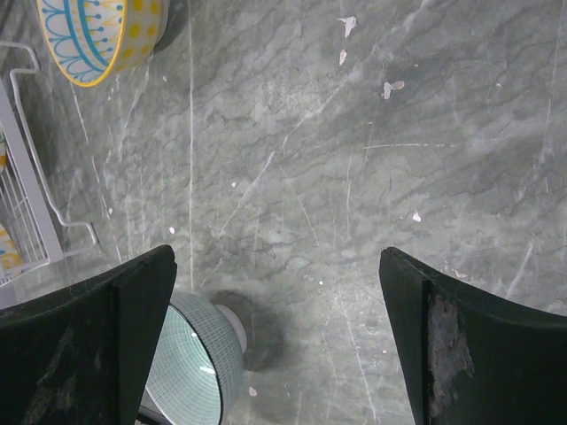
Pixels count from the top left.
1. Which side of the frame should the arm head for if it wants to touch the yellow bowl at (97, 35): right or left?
left
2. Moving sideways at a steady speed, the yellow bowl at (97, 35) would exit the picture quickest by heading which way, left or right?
left
